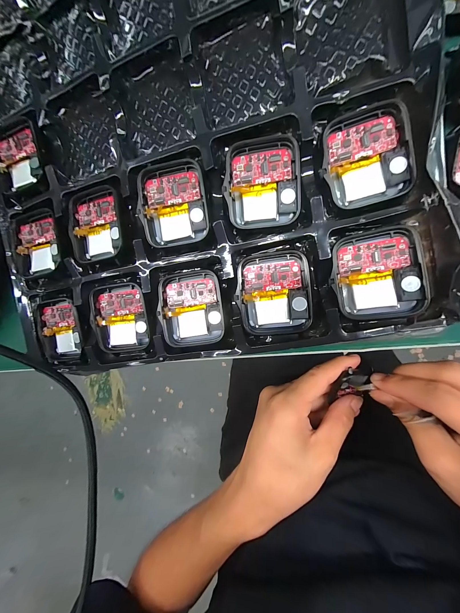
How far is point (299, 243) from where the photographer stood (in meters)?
0.125

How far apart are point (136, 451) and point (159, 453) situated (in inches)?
4.22

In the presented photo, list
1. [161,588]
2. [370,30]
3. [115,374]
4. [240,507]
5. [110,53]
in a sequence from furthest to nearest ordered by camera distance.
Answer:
1. [115,374]
2. [161,588]
3. [240,507]
4. [110,53]
5. [370,30]

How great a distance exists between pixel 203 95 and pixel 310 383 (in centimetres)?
20.5

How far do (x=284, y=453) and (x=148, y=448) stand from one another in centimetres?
100.8

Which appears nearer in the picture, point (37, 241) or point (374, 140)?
point (374, 140)

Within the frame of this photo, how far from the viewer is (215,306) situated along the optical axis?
130mm

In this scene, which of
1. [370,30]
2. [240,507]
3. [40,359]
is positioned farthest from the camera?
[240,507]

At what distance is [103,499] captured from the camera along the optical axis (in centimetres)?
100.9

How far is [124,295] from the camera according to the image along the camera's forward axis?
0.466 ft

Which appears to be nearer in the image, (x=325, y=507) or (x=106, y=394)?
(x=325, y=507)

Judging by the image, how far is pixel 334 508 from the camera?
242 mm

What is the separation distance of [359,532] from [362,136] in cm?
33.8

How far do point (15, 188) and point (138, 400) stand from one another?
0.967m

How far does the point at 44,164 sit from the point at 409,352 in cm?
97.7

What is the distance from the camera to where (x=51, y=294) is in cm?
15.8

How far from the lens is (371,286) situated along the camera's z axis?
0.113 meters

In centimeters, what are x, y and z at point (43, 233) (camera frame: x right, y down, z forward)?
(-12.3, -4.8, 15.0)

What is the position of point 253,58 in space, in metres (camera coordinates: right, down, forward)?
(0.012, -0.125, 0.114)

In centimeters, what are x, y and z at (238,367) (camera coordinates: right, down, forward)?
(1.4, 9.5, 35.2)

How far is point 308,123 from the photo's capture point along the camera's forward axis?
10.8cm

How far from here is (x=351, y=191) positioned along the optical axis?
0.114m

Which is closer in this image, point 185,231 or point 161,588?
point 185,231
